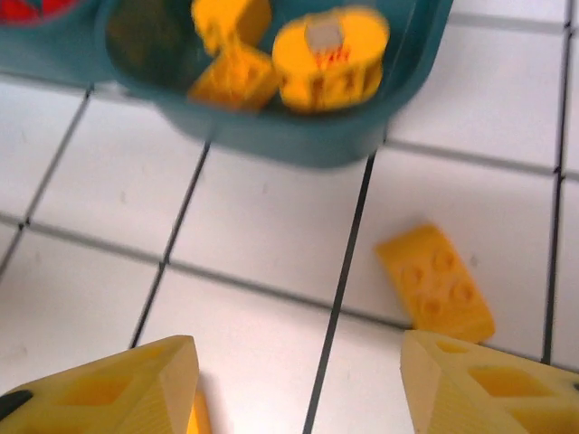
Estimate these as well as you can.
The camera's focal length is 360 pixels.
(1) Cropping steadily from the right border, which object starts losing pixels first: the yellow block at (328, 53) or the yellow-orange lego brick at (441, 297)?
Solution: the yellow-orange lego brick
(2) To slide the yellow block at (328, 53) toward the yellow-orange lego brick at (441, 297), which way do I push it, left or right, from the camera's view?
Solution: right
